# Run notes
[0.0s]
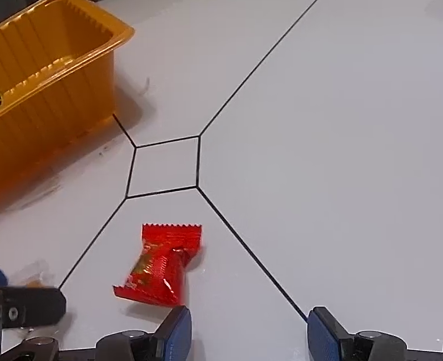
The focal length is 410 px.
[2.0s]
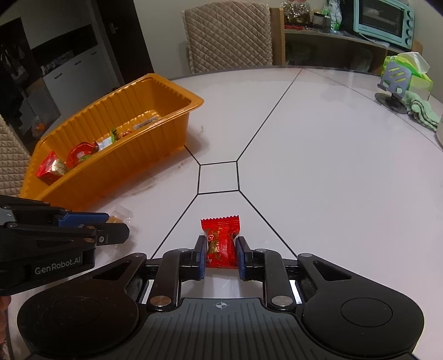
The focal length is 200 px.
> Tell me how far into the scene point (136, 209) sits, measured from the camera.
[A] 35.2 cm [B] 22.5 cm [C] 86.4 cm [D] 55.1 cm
B
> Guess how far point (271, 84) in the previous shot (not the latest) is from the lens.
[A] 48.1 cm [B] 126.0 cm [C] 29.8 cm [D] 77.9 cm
C
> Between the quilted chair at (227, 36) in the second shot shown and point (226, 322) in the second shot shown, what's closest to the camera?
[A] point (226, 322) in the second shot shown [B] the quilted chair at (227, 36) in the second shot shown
A
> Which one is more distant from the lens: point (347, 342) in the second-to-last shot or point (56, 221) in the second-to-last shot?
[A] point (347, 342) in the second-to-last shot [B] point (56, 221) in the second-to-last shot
B
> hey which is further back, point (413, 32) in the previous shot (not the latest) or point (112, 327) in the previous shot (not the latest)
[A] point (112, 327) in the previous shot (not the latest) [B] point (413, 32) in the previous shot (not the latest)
B
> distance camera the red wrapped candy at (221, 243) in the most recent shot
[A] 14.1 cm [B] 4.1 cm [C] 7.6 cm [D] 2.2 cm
A
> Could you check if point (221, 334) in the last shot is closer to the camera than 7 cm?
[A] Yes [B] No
A
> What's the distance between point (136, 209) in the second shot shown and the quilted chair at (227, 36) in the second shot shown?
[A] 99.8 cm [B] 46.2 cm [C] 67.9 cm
A
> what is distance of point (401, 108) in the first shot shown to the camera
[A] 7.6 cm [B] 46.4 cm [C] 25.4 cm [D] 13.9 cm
C
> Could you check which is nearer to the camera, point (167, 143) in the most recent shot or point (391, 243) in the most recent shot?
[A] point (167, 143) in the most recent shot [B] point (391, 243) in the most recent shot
B
